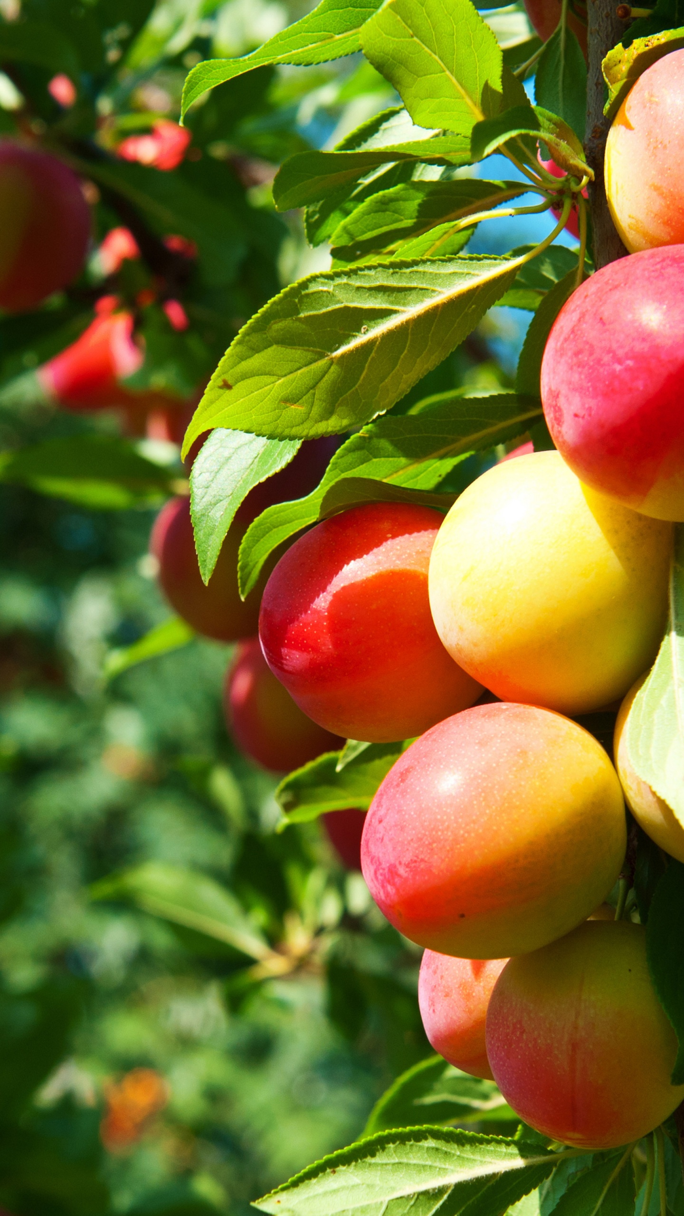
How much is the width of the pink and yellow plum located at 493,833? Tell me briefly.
Around 4.0 centimeters across.
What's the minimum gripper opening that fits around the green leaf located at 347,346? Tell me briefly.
I'd put it at 2.4 centimeters.
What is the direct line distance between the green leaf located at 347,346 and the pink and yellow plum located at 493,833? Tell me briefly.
It's about 7.9 centimeters.
